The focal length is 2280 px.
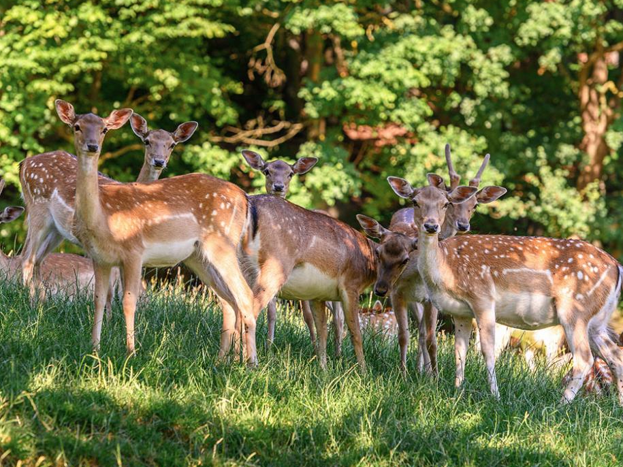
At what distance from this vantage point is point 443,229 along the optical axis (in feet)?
65.4

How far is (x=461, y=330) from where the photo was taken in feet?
56.0

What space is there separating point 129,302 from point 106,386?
2.08m

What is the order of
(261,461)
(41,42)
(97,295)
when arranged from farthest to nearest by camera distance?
(41,42) → (97,295) → (261,461)

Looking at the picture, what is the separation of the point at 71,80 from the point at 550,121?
848 cm

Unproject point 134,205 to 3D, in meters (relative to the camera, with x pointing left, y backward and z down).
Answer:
(1.23, -15.84, -0.19)

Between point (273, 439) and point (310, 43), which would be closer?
point (273, 439)

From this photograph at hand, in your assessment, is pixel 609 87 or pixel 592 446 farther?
pixel 609 87

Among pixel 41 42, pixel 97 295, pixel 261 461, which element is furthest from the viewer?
pixel 41 42

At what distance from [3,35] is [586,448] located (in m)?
21.6

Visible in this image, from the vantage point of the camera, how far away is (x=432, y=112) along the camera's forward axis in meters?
34.7

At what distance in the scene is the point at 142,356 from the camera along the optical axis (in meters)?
14.6

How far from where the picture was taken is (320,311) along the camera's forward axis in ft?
58.0

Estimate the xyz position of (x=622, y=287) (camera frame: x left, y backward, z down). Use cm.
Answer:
(-245, -1798, 43)

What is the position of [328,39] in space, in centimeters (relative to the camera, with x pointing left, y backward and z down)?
(-28, -3794, -324)

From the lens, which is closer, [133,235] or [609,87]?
[133,235]

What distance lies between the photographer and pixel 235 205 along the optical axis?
16.5 meters

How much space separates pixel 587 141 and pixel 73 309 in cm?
2148

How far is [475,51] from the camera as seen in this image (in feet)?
112

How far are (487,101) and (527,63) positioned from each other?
451 cm

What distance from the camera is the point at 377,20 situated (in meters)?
36.0

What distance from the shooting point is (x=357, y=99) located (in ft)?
108

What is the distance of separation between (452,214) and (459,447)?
6431mm
